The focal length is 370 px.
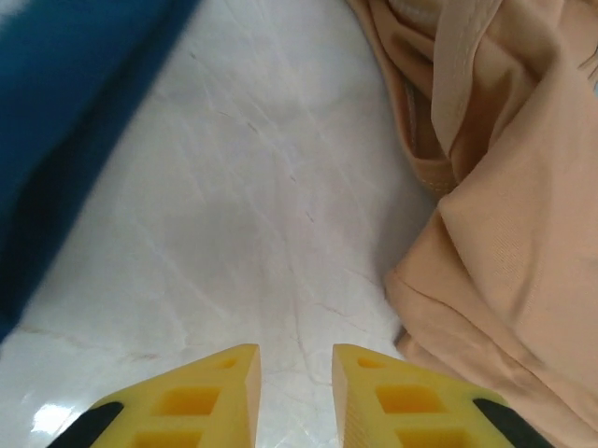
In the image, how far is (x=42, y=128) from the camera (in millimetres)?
85

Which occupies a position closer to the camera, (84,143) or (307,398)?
(84,143)

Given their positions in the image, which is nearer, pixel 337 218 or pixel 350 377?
pixel 350 377

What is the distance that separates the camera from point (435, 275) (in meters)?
0.129

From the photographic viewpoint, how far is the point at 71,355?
0.391 ft

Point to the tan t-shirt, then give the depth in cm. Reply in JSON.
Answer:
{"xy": [505, 233], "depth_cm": 9.9}

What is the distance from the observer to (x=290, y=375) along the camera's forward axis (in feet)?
0.441

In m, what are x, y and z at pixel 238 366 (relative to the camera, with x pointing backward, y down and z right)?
(-0.077, 0.030, -0.012)

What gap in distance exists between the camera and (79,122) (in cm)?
10.2

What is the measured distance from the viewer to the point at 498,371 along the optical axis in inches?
5.38

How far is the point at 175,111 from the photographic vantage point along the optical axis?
0.418 feet

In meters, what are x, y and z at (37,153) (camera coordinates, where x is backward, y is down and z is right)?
(-0.085, -0.017, -0.060)

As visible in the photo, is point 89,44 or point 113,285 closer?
point 89,44

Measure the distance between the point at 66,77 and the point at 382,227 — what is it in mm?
112

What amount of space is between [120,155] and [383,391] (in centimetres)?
10.8

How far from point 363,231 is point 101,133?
0.316ft

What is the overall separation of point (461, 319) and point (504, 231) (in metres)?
0.048

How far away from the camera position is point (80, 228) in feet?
0.395
